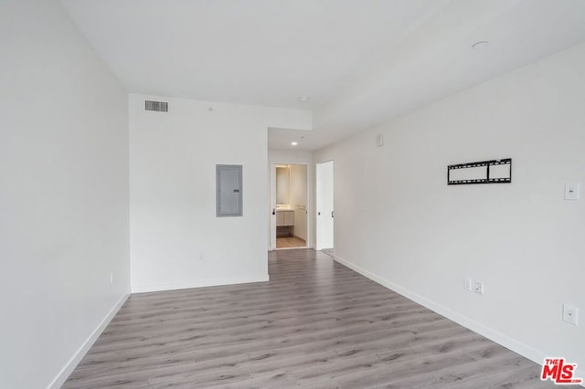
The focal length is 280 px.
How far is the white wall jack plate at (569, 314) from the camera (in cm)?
208.8
